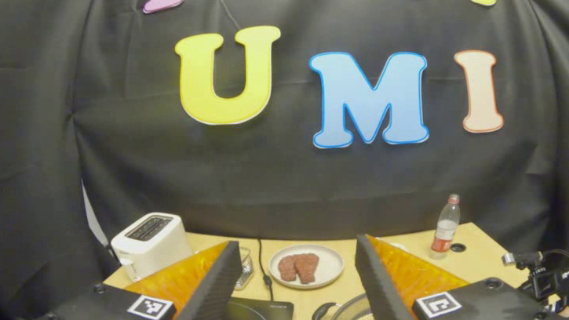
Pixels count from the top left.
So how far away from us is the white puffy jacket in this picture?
White puffy jacket not visible
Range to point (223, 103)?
30.8 in
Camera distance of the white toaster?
23.4 in
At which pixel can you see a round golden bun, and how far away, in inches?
Not in frame
